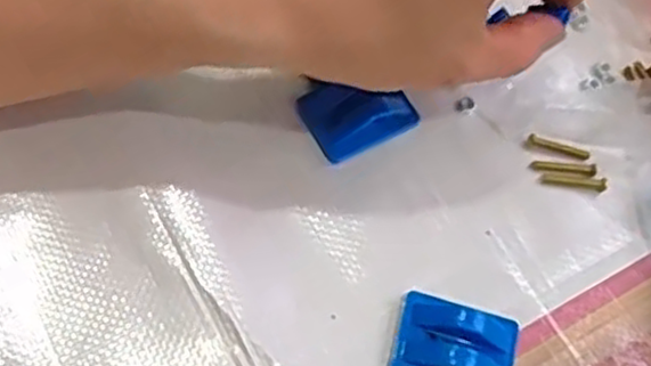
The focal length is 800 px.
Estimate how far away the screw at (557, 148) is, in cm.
34.1
